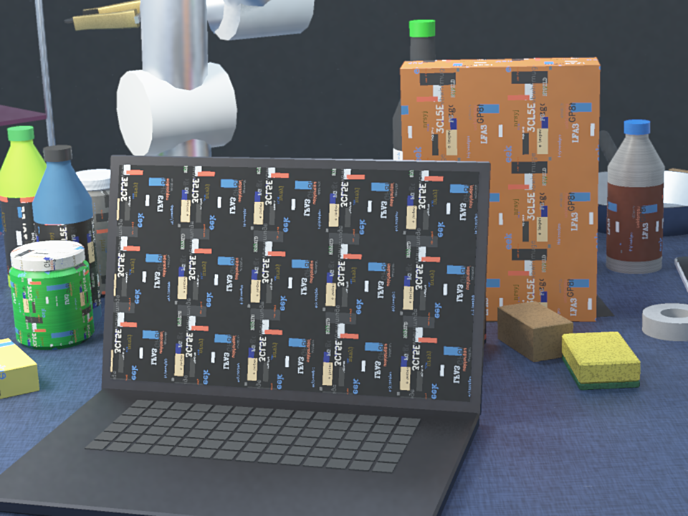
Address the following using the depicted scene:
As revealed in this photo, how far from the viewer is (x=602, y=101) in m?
4.949

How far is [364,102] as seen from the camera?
5.000 metres

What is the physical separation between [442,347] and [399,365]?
0.042 meters

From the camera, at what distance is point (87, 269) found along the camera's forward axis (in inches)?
55.69

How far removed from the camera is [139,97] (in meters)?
1.665

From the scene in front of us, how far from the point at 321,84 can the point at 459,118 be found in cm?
364.0

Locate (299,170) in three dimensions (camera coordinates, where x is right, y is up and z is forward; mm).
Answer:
(-40, 79, 1211)

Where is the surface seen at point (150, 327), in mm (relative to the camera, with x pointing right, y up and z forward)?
(-180, -64, 1245)

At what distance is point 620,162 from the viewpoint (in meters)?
1.582

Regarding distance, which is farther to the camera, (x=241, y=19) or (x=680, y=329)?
(x=241, y=19)

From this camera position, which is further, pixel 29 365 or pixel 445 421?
pixel 29 365

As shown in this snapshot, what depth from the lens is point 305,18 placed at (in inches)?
74.62

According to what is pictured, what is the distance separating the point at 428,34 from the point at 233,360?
0.542m

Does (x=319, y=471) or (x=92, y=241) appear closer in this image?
(x=319, y=471)

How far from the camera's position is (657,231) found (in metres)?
1.596

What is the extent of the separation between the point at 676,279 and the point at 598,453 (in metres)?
0.523

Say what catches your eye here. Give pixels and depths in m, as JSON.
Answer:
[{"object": "bottle", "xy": [635, 203], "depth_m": 1.580}, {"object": "box", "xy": [529, 167], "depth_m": 1.396}]

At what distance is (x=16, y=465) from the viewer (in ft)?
3.581
